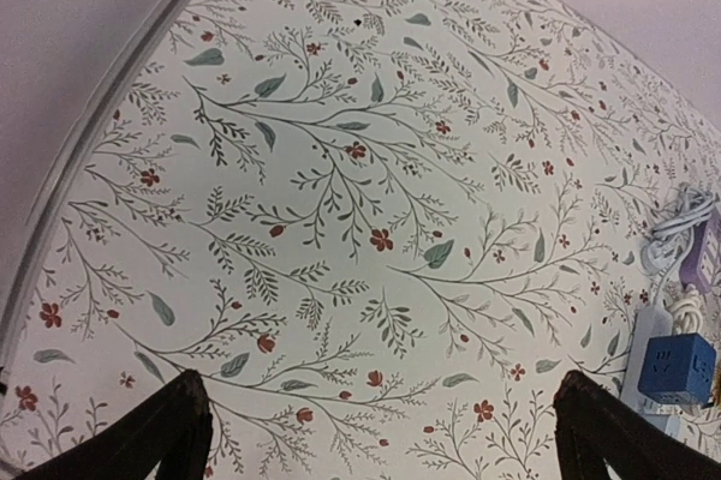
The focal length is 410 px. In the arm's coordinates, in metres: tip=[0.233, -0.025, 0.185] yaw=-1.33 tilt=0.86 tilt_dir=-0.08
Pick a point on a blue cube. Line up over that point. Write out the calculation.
Blue cube: pixel (679, 361)
Spot straight below the gripper: (285, 361)
Error right in the picture ≈ 0.341 m
Error up in the picture ≈ -0.028 m
Picture right, in the arm's axes = (cos(yaw), sin(yaw)) = (cos(-1.33), sin(-1.33)) = (0.238, -0.971)
Picture up, in the arm's axes = (-sin(yaw), cos(yaw)) = (0.971, 0.238)
Move = error right · picture right + error up · picture up = 0.341 · (0.238, -0.971) + (-0.028) · (0.971, 0.238) = (0.054, -0.338) m
New position = tip + move = (0.233, -0.025) + (0.054, -0.338) = (0.287, -0.363) m
Distance to move = √(0.054² + (-0.338)²) = 0.342 m
Lined up already (within 0.02 m)? 0.342 ≥ 0.02, so no
